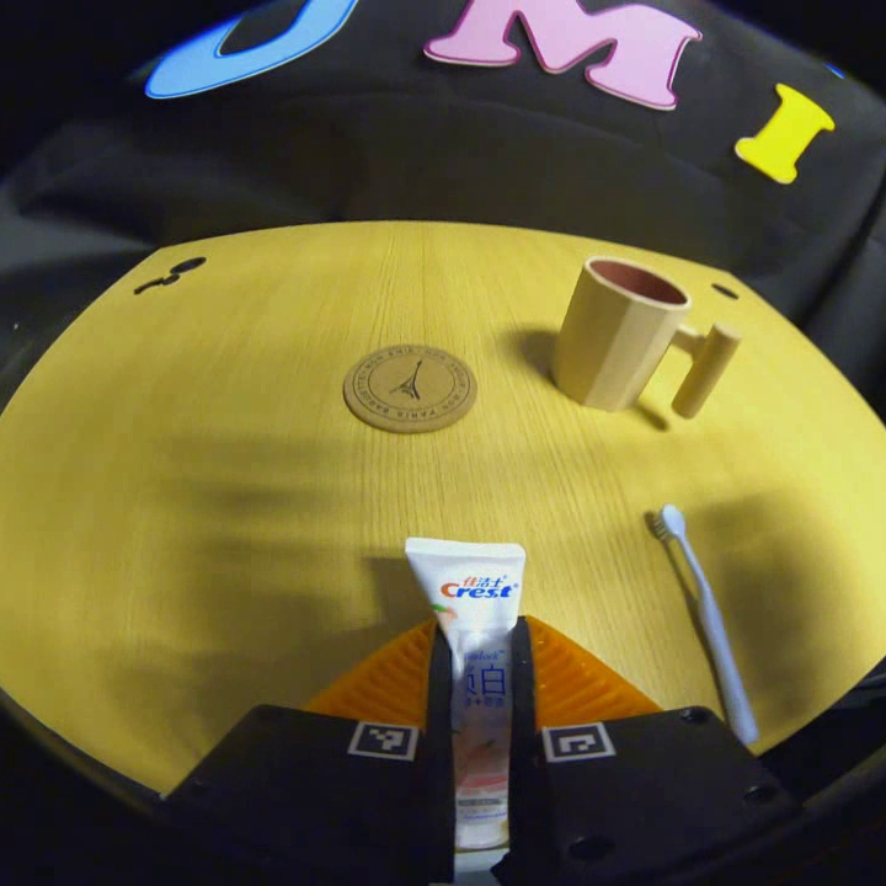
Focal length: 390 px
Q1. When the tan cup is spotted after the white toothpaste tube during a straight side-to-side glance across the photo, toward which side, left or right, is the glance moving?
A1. right

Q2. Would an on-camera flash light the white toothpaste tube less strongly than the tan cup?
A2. no

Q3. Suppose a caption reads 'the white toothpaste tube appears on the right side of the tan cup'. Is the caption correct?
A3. no

